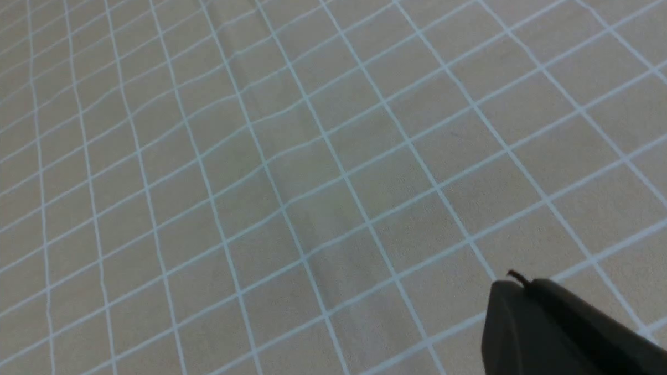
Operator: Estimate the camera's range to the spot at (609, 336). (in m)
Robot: 0.093 meters
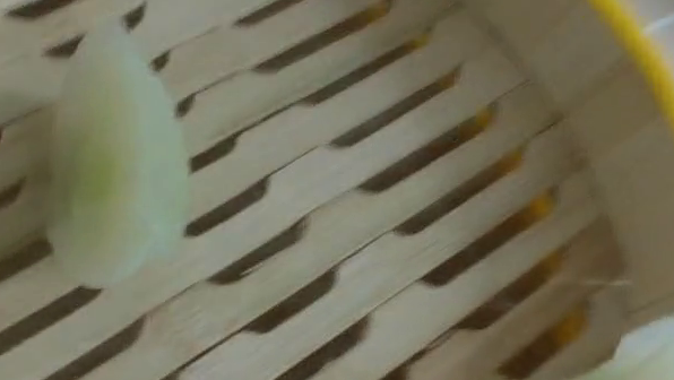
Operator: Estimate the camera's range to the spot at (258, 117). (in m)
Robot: 0.254 meters
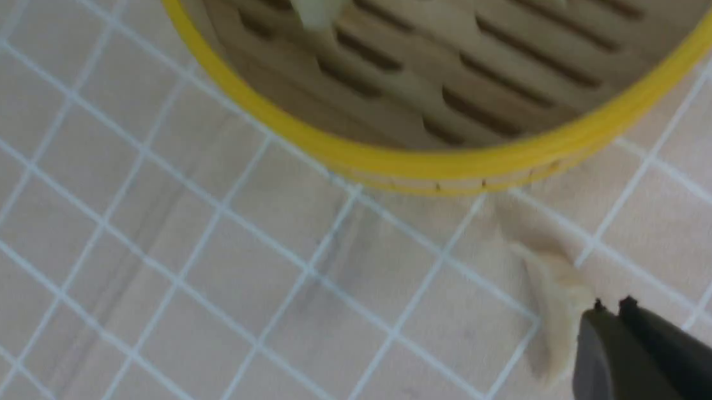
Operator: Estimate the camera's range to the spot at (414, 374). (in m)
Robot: 0.254 meters
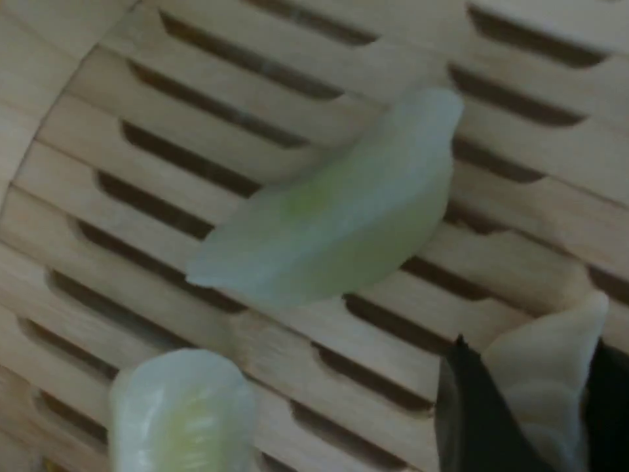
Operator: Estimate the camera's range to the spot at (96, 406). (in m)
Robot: 0.150 meters
